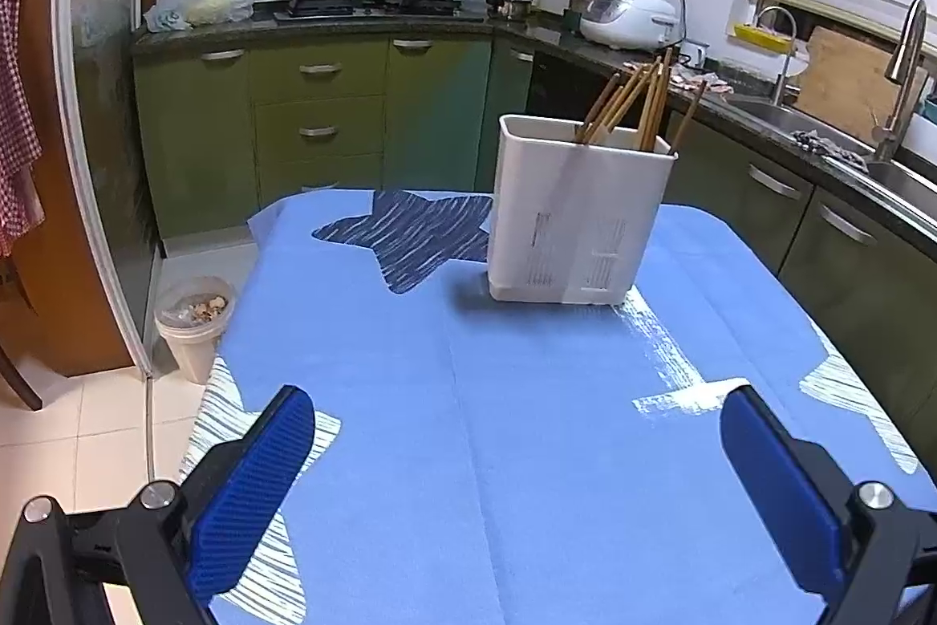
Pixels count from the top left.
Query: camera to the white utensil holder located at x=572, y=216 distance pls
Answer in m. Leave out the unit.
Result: 0.404
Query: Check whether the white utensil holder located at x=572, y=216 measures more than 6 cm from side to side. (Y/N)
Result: Y
